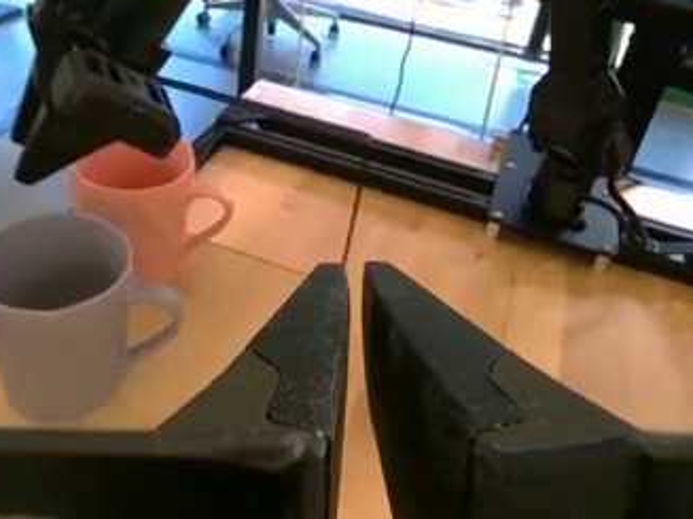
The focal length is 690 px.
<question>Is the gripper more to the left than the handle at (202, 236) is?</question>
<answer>No.</answer>
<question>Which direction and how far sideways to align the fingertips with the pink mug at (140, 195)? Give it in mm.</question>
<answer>Left: 108 millimetres.</answer>
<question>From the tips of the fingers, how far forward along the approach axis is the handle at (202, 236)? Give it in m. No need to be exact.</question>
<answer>Roughly 0.39 metres.</answer>
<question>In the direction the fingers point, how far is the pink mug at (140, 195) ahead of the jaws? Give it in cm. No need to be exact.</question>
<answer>Roughly 33 centimetres.</answer>
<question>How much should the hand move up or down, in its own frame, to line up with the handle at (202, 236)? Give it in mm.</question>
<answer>Down: 179 millimetres.</answer>
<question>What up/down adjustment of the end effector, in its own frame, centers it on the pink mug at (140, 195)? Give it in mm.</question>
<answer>Down: 119 millimetres.</answer>
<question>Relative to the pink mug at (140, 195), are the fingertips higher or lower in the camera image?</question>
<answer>Lower.</answer>
